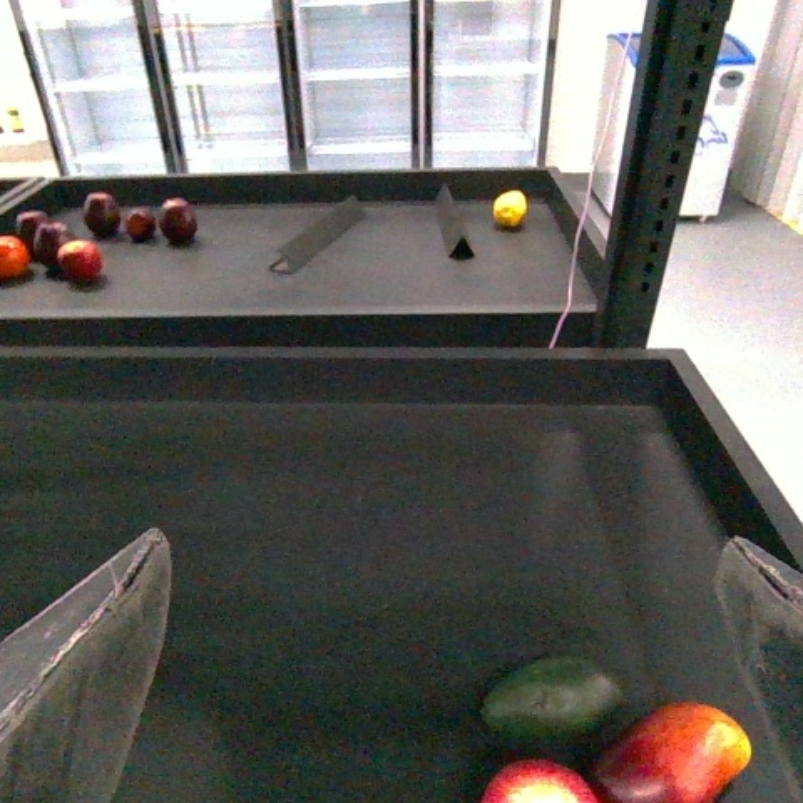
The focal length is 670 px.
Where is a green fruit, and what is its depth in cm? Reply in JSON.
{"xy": [557, 698], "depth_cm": 46.2}
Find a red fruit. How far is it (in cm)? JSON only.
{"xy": [542, 773], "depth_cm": 39.6}
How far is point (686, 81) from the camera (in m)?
0.66
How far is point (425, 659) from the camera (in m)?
0.54
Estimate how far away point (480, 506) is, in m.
0.70
